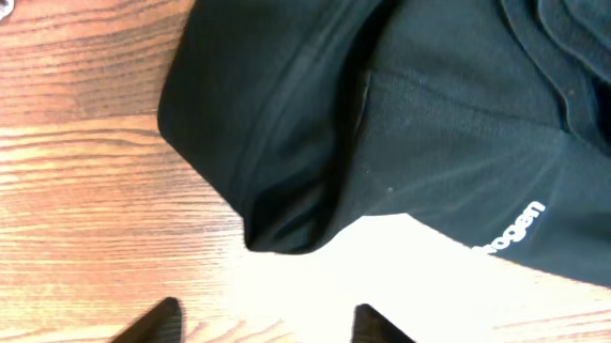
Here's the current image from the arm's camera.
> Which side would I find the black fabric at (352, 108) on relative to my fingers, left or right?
right
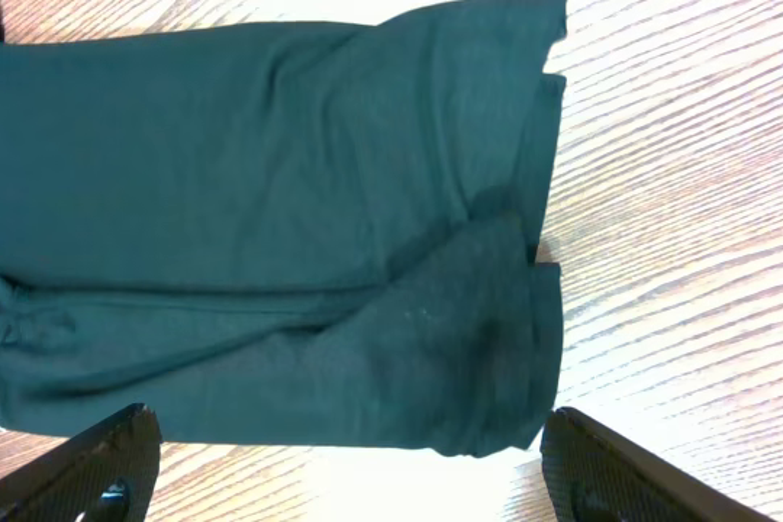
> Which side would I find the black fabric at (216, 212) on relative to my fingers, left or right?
left
